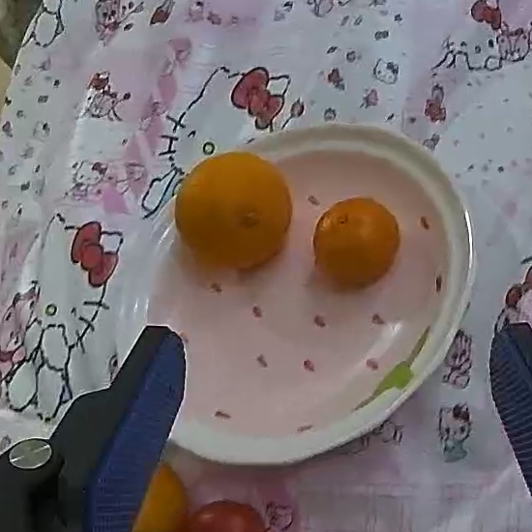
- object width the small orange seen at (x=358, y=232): 4 cm
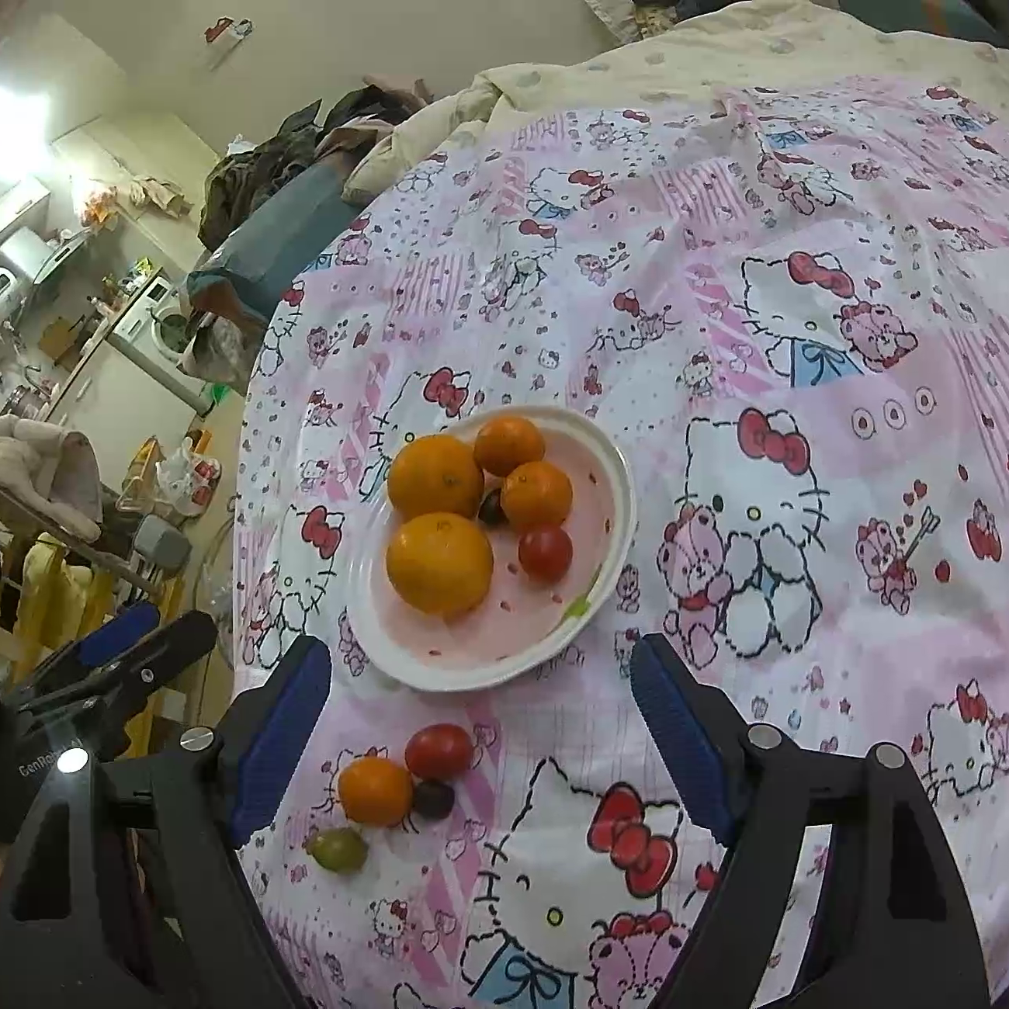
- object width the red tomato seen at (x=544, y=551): 3 cm
